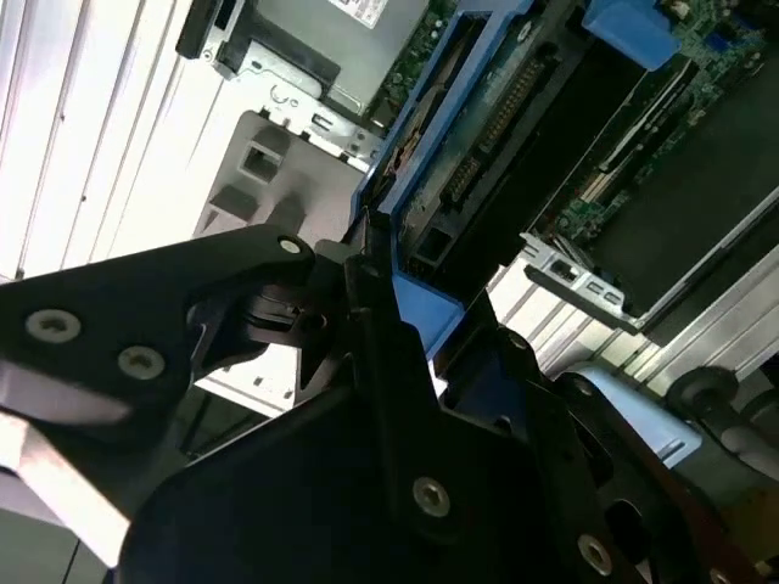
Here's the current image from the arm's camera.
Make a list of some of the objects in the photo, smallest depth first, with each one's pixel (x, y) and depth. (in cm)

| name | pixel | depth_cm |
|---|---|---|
| light blue plastic part | [432, 313] | 12.4 |
| green circuit board | [717, 51] | 38.1 |
| green circuit board | [404, 74] | 39.8 |
| grey metal panel | [323, 186] | 45.8 |
| light blue plastic part | [670, 438] | 58.5 |

